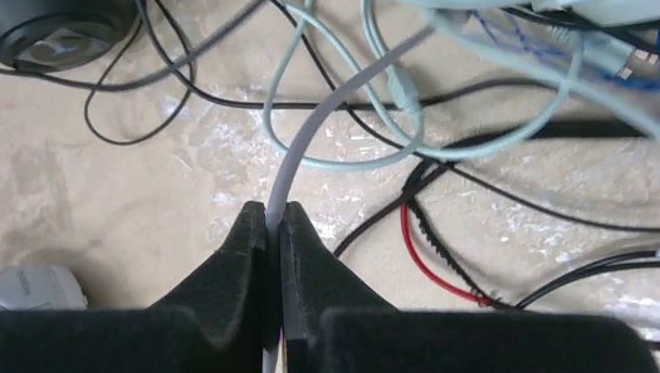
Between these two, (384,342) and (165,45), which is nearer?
(384,342)

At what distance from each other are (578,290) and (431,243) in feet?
0.230

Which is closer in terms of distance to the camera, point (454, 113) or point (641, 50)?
point (641, 50)

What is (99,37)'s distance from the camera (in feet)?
1.087

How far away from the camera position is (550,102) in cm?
25.4

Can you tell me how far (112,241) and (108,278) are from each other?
0.032 meters

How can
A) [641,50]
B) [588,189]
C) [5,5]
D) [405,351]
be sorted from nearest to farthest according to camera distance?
[405,351] → [641,50] → [588,189] → [5,5]

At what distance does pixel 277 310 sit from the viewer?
0.273ft

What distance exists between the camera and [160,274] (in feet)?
1.298

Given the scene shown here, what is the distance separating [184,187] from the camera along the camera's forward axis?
0.369 m

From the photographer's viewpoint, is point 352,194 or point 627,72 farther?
point 352,194

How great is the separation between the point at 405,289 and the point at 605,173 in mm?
115

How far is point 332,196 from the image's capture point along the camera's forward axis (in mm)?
316

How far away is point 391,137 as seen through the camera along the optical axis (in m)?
0.293

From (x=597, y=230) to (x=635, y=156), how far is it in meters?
0.037

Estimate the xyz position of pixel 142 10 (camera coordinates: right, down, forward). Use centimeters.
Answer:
(-11.5, -10.8, 32.1)

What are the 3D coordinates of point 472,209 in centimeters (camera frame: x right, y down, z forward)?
(7.0, 1.1, 28.1)

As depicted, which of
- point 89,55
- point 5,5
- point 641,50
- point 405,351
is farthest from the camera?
point 89,55

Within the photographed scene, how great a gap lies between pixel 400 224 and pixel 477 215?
0.041 m

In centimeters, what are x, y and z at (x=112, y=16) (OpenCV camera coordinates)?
(-13.6, -10.6, 32.3)

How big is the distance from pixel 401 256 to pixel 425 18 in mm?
126

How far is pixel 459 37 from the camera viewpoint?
0.253 m

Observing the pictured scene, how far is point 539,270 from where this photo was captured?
0.272 m
